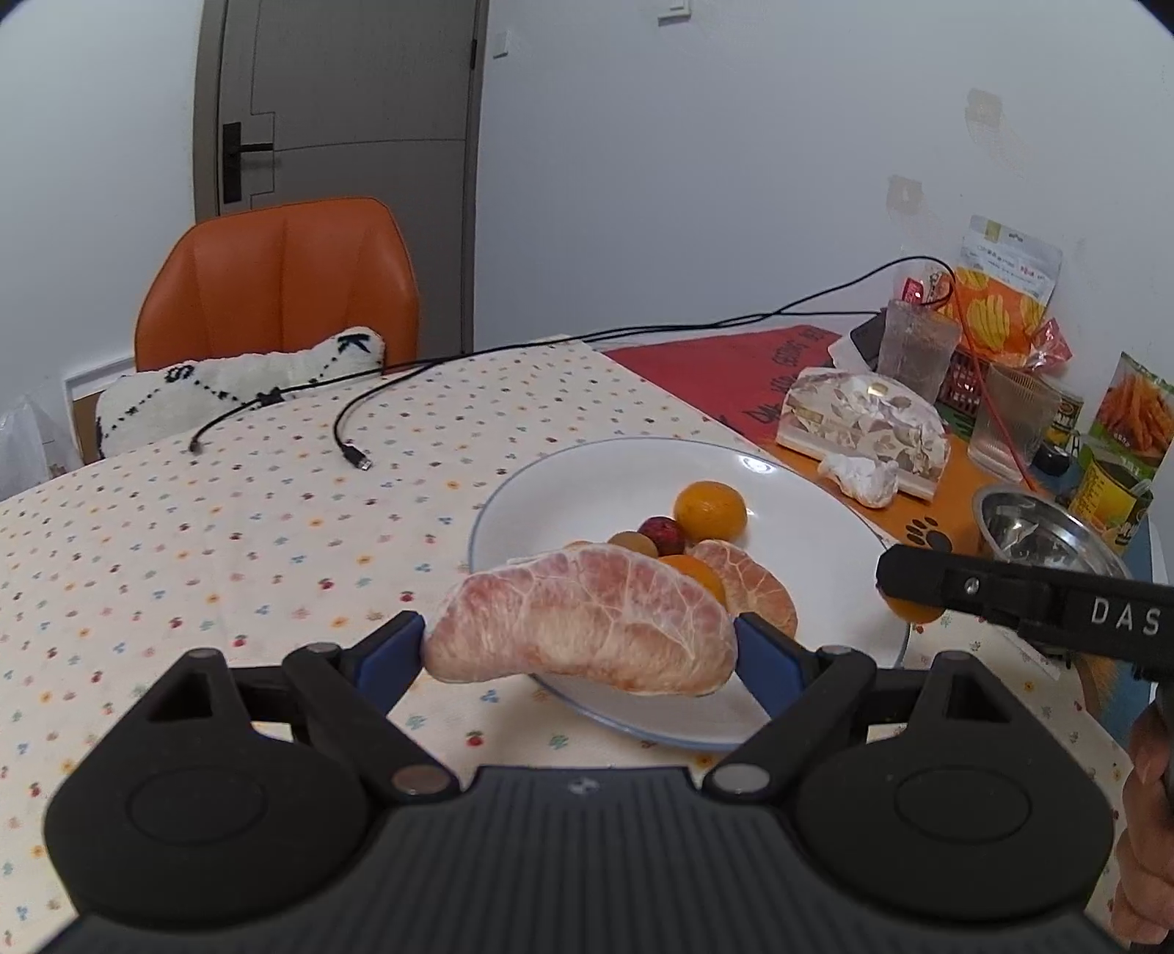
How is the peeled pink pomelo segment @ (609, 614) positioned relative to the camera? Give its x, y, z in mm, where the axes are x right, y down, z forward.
(7, 32, 141)
